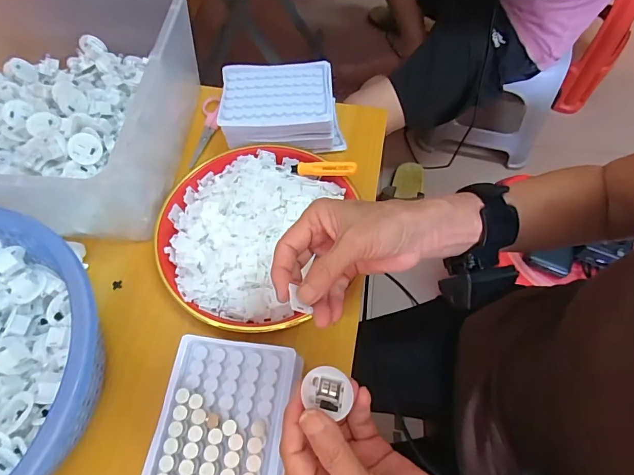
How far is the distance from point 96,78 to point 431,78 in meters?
0.605

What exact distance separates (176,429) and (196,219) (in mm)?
216

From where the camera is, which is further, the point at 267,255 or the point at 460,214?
the point at 267,255

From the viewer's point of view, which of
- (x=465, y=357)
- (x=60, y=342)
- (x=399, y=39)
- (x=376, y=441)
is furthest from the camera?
(x=399, y=39)

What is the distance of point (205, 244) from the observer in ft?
1.369

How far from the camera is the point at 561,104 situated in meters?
1.135

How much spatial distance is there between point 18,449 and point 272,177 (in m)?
0.321

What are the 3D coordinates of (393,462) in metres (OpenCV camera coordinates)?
(0.049, 0.145, 0.253)

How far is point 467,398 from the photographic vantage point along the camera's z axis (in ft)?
1.200

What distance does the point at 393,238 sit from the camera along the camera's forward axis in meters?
0.274

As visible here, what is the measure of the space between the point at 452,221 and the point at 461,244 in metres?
0.029

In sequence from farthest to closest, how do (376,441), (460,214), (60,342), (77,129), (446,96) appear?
(446,96)
(77,129)
(60,342)
(460,214)
(376,441)

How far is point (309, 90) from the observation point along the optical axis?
47.1 centimetres

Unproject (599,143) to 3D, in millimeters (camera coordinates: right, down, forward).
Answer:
(1311, -436, 1816)

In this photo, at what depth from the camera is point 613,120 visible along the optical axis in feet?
5.732

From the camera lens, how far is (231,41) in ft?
3.208

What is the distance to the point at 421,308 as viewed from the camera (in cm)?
51.5

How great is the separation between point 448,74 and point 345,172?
0.503m

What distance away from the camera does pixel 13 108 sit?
463mm

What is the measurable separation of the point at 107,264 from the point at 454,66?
2.379ft

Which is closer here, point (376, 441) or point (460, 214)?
point (376, 441)

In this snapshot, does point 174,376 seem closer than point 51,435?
No

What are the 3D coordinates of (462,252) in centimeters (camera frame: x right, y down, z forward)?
(11.8, 1.3, 32.1)
